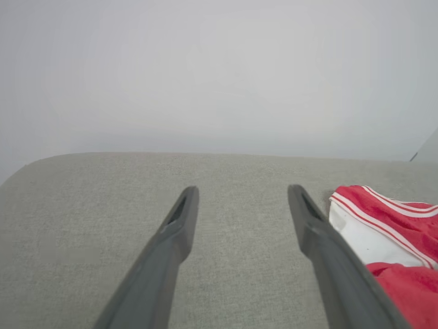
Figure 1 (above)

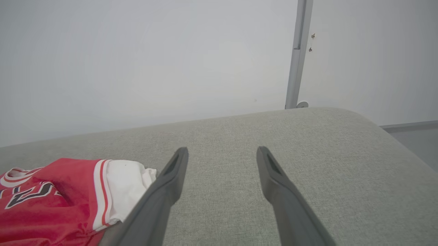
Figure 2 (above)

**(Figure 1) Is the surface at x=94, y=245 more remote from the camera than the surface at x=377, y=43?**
No.

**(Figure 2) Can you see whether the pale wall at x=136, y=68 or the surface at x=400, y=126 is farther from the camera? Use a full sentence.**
Of the pale wall at x=136, y=68 and the surface at x=400, y=126, the one farther from the camera is the surface at x=400, y=126.

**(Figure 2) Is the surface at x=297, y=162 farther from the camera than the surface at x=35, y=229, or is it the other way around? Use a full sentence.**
For the surface at x=297, y=162 versus the surface at x=35, y=229, the deeper object is the surface at x=297, y=162.

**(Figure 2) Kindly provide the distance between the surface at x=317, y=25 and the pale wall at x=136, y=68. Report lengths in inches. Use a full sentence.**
A string stretched from the surface at x=317, y=25 to the pale wall at x=136, y=68 would measure 21.1 inches.

